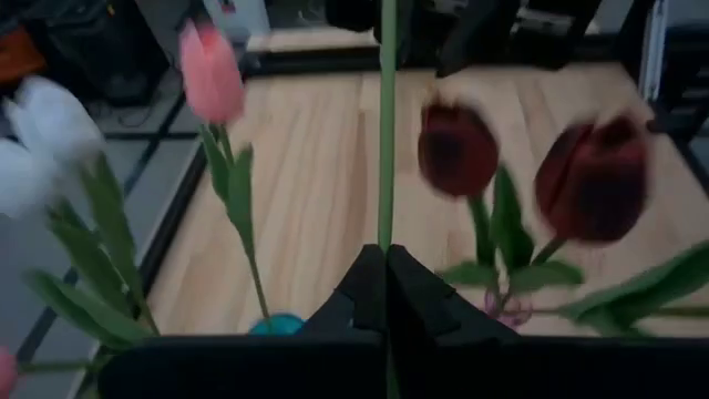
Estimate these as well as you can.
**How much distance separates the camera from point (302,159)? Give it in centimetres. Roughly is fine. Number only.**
59

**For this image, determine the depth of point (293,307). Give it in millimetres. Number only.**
436

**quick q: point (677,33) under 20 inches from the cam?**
nope

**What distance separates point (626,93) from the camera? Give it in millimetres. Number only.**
599

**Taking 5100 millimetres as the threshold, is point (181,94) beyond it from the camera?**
nope

